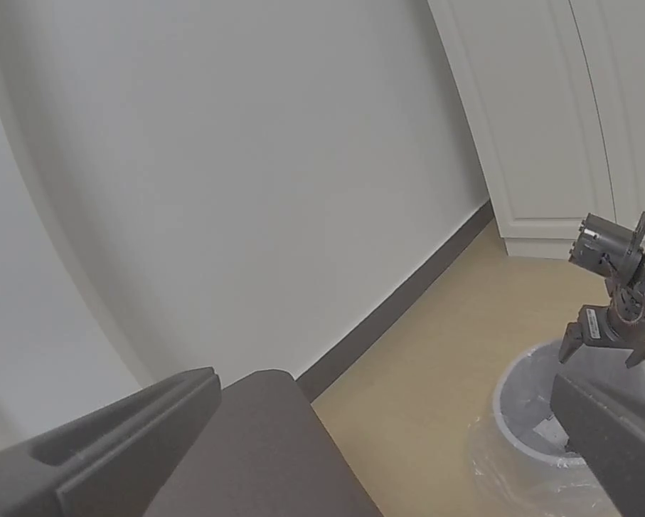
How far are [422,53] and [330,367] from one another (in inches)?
43.25

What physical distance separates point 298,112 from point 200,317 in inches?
21.87

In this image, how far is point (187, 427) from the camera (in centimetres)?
9.0

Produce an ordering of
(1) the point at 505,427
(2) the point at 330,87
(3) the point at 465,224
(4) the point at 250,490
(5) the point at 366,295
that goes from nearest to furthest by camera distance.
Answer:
(4) the point at 250,490, (1) the point at 505,427, (2) the point at 330,87, (5) the point at 366,295, (3) the point at 465,224

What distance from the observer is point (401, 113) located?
3.678ft

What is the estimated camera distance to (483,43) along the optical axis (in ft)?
2.741

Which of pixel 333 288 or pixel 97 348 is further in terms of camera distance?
pixel 333 288

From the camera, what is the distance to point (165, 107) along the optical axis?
0.730 meters

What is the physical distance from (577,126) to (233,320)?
3.271 feet

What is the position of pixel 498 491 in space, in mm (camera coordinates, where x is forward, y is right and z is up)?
(457, 237, -348)

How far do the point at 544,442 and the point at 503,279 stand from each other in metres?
0.739

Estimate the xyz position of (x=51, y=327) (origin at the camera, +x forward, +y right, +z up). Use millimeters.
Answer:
(443, -360, -102)

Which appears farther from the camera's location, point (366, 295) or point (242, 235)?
point (366, 295)

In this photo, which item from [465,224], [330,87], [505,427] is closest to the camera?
[505,427]

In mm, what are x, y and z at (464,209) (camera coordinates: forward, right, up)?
(1364, 556, 186)

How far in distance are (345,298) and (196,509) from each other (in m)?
0.796

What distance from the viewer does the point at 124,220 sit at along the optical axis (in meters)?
0.719

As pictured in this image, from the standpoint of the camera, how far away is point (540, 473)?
1.269 feet

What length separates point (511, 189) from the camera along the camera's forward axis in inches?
41.10

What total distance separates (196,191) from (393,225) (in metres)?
0.614

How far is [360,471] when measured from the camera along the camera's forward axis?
758 mm

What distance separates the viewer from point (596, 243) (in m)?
0.305

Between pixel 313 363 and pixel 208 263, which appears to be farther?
pixel 313 363
